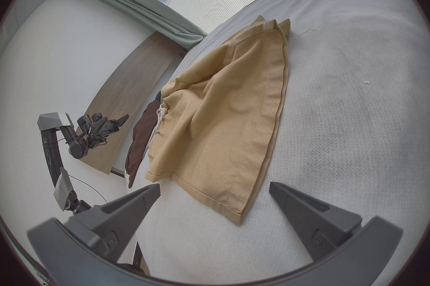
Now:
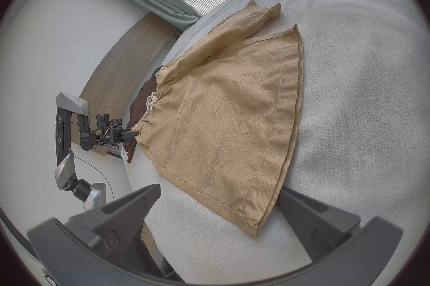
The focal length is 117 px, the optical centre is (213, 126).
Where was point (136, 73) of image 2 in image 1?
[142, 93]
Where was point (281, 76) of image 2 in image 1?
moved
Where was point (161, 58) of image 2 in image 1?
[167, 76]
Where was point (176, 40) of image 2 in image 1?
[182, 58]
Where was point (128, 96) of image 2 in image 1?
[133, 116]
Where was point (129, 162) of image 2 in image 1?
[130, 187]
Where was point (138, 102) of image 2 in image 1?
[141, 125]
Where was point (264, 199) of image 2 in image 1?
moved
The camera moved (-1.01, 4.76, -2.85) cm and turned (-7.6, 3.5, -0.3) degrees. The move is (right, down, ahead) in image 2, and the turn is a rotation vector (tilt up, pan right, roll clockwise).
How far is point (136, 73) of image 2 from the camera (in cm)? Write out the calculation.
Match in image 1: (142, 93)
Lens distortion: too large to triangulate
Depth by eye ~ 86.9 cm
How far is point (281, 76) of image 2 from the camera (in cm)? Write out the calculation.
Match in image 1: it moved, so can't triangulate
Depth by eye ~ 11.3 cm
